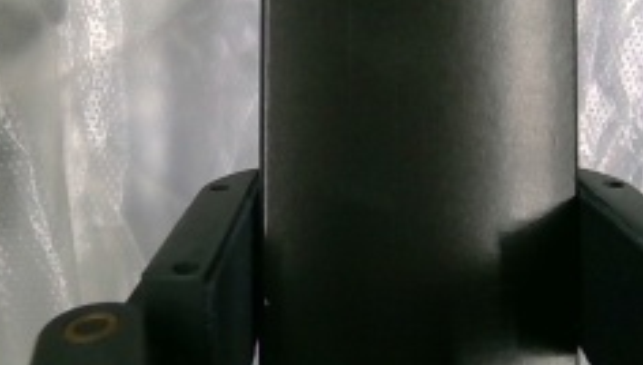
distance camera to the box at pixel x=418, y=118 (meters) = 0.085
point x=328, y=167 camera depth (meters) = 0.086
farther one between point x=88, y=336 and point x=295, y=20 = point x=295, y=20
point-to-point distance point x=96, y=268–point x=295, y=20 (meters) = 0.078
more distant of point x=72, y=53 / point x=546, y=284 = point x=72, y=53
depth at point x=96, y=268 (meters) = 0.133
camera depth of point x=617, y=55 (meters) = 0.124
